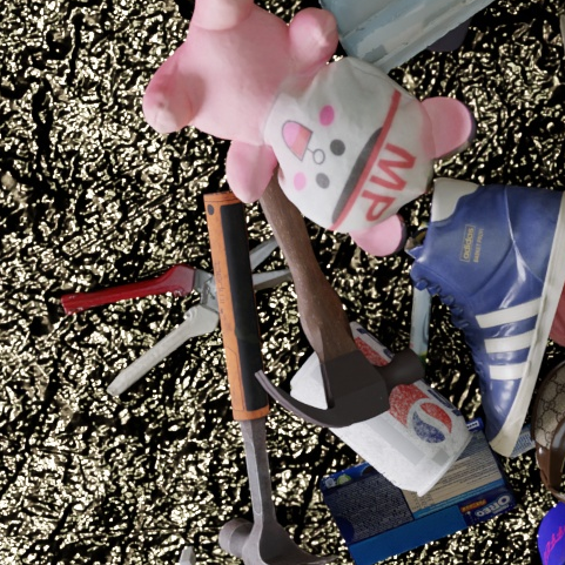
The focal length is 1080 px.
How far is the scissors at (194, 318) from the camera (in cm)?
87.1
